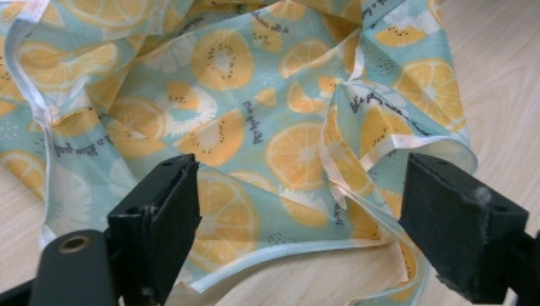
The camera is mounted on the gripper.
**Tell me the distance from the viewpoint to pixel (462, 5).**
~29.9 centimeters

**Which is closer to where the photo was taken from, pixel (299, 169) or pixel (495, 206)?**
Pixel (495, 206)

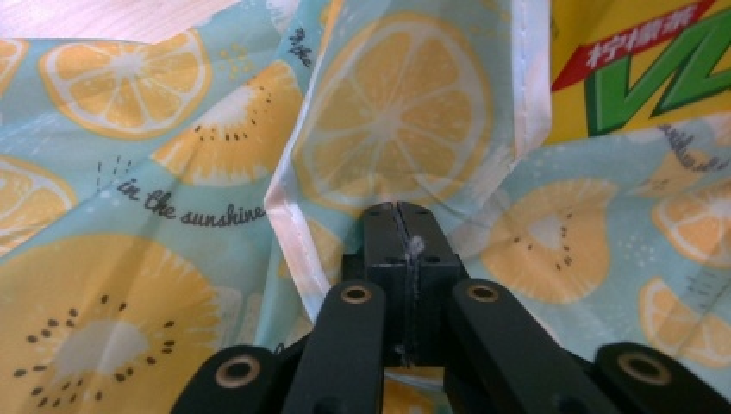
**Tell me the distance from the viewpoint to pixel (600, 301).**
~11.9 centimeters

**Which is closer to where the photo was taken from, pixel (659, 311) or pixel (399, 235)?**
Pixel (399, 235)

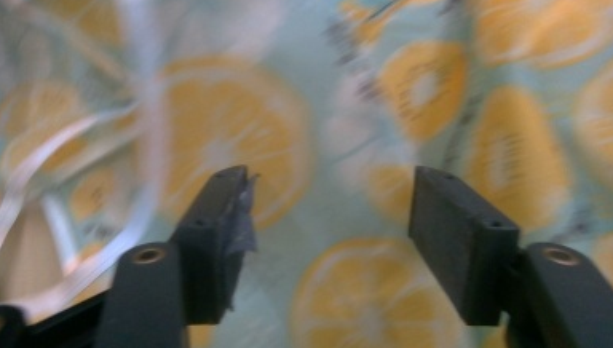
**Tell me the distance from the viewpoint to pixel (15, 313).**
~5.6 centimeters

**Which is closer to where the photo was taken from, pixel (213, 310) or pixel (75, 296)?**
Pixel (213, 310)

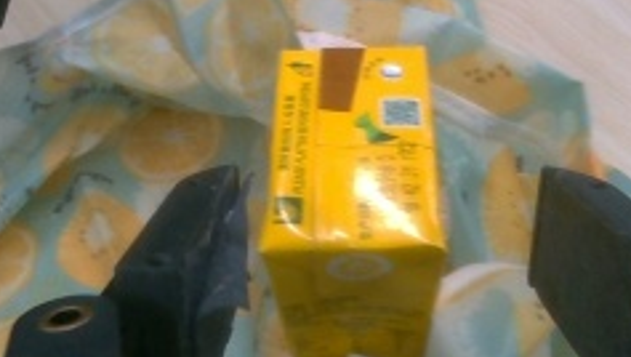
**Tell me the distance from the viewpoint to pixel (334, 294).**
~13.9 centimeters

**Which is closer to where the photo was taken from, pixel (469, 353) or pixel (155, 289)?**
Pixel (155, 289)

